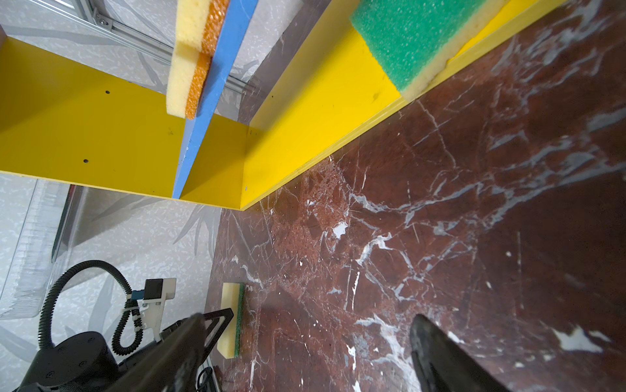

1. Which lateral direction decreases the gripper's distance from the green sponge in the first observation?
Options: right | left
right
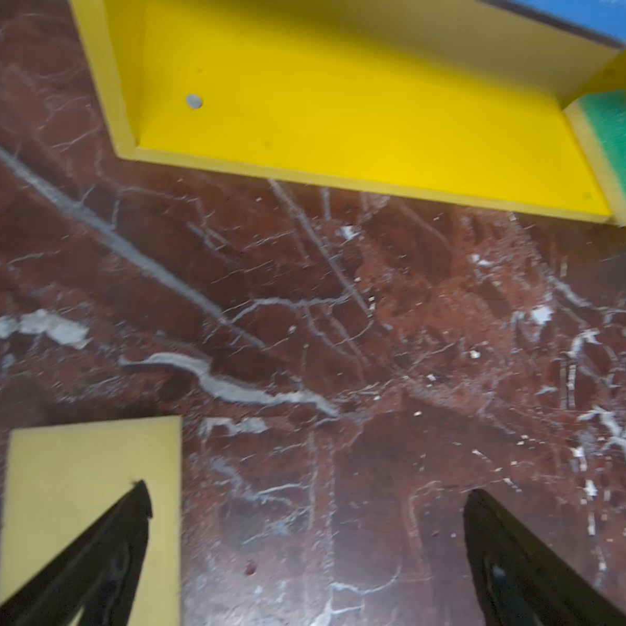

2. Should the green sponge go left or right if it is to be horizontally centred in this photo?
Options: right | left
left
